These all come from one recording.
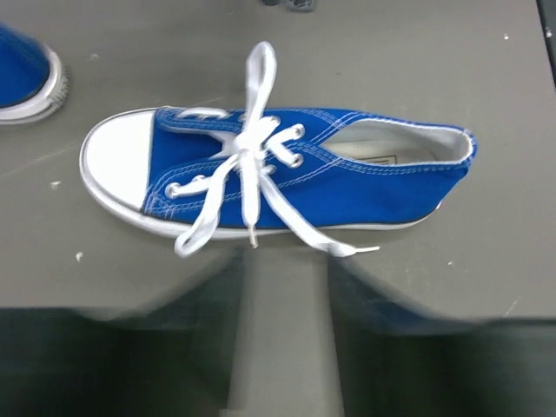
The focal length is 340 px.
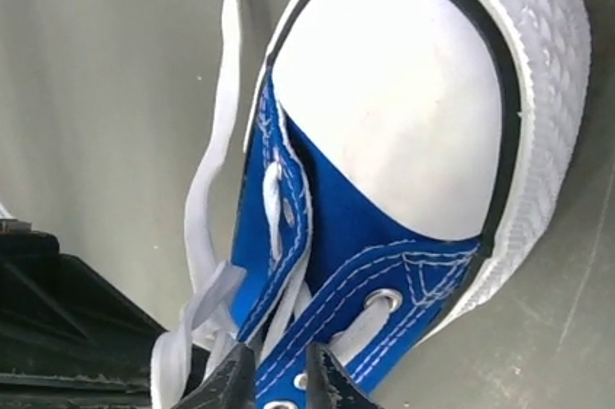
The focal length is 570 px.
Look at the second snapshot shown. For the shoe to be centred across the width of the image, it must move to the left.
